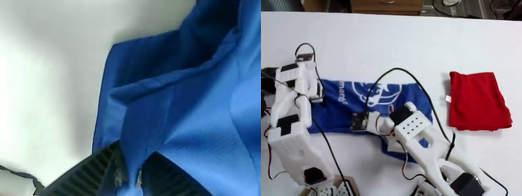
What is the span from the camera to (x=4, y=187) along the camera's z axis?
0.183 m

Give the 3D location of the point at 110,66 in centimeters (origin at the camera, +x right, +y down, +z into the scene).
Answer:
(-1.0, -1.6, 14.8)

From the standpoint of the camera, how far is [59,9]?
5.67 inches

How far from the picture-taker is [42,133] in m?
0.176

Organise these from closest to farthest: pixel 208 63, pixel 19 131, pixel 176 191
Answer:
pixel 176 191 → pixel 208 63 → pixel 19 131

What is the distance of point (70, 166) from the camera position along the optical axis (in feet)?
0.606

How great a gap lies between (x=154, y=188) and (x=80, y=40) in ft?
0.277

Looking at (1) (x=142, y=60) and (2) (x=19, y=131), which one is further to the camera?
(2) (x=19, y=131)

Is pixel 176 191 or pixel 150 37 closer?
pixel 176 191

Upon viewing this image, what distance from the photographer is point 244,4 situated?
4.86 inches

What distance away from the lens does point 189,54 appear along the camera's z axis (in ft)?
0.444

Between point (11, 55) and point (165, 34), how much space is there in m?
0.082

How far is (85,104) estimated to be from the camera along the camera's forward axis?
6.47 inches

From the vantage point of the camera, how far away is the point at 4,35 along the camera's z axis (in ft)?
0.501

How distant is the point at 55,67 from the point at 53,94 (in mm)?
17

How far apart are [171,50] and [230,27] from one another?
29 mm

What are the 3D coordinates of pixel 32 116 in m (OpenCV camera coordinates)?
(-0.057, 0.011, 0.172)

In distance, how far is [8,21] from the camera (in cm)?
14.9

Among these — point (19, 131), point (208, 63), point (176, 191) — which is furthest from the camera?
point (19, 131)

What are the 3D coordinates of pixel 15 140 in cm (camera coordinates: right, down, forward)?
(-7.0, 2.6, 18.0)

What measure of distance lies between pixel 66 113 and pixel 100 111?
2.4 centimetres

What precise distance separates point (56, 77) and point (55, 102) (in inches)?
0.59
